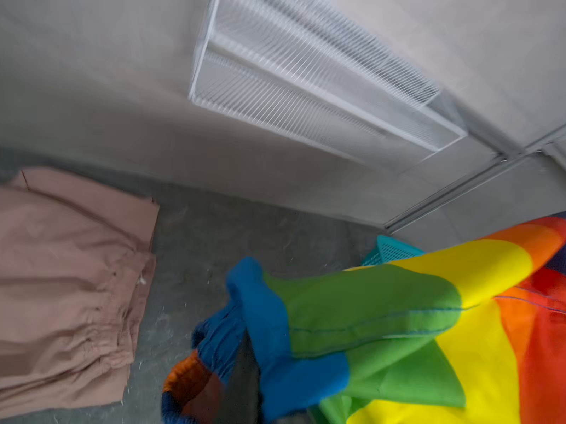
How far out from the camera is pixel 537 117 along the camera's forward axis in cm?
60.3

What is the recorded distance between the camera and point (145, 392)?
0.353 m

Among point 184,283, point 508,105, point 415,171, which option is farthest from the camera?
point 415,171

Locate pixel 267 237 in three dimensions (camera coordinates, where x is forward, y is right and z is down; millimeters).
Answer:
(616, -43, 61)

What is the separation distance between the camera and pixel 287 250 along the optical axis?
63.5cm

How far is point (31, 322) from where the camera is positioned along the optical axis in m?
0.291

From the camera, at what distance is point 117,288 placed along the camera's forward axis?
343 mm

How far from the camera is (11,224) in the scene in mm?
309

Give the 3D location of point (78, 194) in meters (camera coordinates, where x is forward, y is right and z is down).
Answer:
(0.403, -0.375, -0.031)

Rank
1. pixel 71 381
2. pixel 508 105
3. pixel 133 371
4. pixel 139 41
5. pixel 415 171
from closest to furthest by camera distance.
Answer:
1. pixel 71 381
2. pixel 139 41
3. pixel 133 371
4. pixel 508 105
5. pixel 415 171

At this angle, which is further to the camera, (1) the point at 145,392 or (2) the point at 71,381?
(1) the point at 145,392

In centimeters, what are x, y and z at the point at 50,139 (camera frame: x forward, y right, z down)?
(42.1, -45.5, -13.2)

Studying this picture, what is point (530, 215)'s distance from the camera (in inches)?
27.05

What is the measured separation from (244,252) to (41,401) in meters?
0.371

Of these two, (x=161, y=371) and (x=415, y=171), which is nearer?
(x=161, y=371)

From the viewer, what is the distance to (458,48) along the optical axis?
423 mm

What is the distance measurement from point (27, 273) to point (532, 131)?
1066mm

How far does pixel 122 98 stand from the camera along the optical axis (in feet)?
1.272

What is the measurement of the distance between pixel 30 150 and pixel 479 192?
3.736 ft

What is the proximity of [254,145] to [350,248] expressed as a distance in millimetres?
452

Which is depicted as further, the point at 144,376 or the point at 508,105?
the point at 508,105

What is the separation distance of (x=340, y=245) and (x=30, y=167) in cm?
75.3

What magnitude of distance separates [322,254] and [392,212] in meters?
0.367
